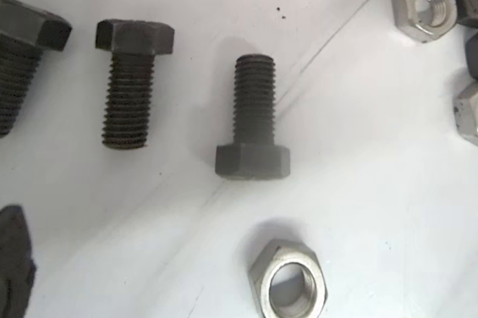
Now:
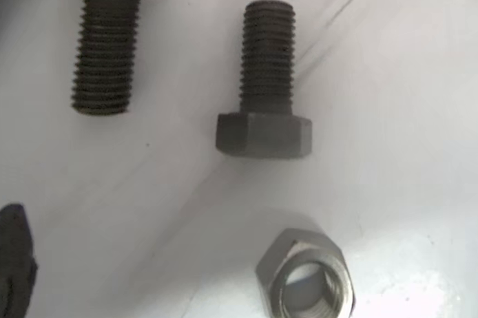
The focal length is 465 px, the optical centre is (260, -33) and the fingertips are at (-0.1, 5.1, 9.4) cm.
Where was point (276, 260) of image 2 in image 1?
[265, 264]
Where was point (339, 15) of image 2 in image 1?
[311, 64]
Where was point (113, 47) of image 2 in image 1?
[135, 95]
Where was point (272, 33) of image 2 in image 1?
[257, 80]
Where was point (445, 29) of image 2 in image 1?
[395, 72]
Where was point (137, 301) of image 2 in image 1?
[153, 301]
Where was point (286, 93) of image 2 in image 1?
[269, 128]
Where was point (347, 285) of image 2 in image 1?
[320, 283]
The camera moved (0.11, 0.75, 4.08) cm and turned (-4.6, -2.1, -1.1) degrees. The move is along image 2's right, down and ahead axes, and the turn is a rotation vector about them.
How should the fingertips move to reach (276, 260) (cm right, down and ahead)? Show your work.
Same point in image 1: (265, 264)
Lens distortion: small, but non-square pixels can throw off triangulation
Estimated depth ≈ 12.8 cm
Right of the camera ≈ 0.5 cm
Down from the camera ≈ 7.6 cm
From the fingertips = (right, down, depth) − fingertips = (0.5, 7.6, 12.8) − (-0.1, 5.1, 9.4) = (0.6, 2.5, 3.4) cm
Would the fingertips close on that exact spot? no
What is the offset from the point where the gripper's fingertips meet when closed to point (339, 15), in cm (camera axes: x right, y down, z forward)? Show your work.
Same point in image 1: (311, 64)
Lens distortion: small, but non-square pixels can throw off triangulation
Estimated depth ≈ 15.2 cm
Right of the camera = (x − centre x) × depth ÷ focal length = (339 − 260) × 15.2 ÷ 465 = 2.6 cm
Down from the camera = (y − centre y) × depth ÷ focal length = (15 − (-33)) × 15.2 ÷ 465 = 1.6 cm
From the fingertips = (right, down, depth) − fingertips = (2.6, 1.6, 15.2) − (-0.1, 5.1, 9.4) = (2.7, -3.5, 5.8) cm
Would the fingertips close on that exact spot? no
